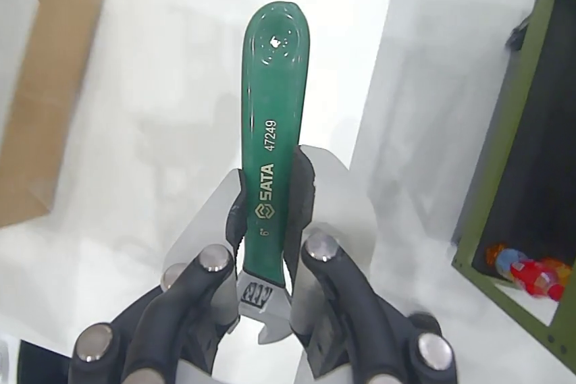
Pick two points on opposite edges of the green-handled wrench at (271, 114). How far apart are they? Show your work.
Real span ≈ 12.4 cm
Edges: (258, 320), (279, 2)
Span in the image = √((279 − 258)² + (320 − 2)²) = 319 px
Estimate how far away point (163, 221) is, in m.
0.291
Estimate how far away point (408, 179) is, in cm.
84.8
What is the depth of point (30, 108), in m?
0.247
